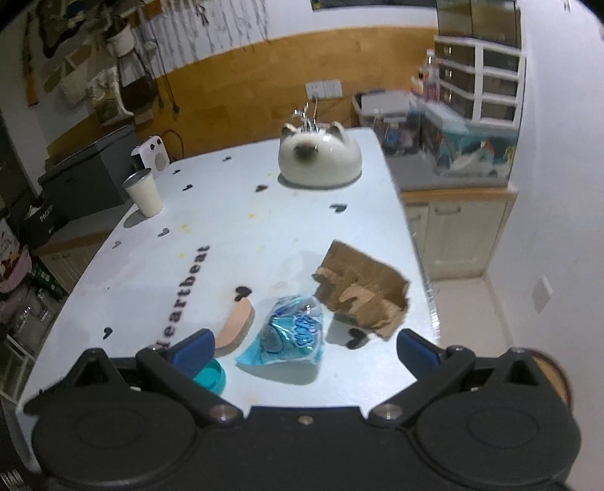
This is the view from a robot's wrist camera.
1. What's the camera depth reading for the spot at pixel (158, 54) in cm?
Around 101.3 cm.
2. Quick one: depth of the spot at pixel (208, 220) in cm?
54.1 cm, roughly.
3. Looking at this photo, what's the depth of the spot at pixel (268, 84) in cm?
Around 116.6 cm.
4. what is distance of the spot at pixel (448, 188) to the camera
In cm, please.
Somewhere near 86.9 cm.
5. Which is closer to the camera if you compare the spot at pixel (298, 353) and the spot at pixel (351, 320)?
The spot at pixel (298, 353) is the nearer one.
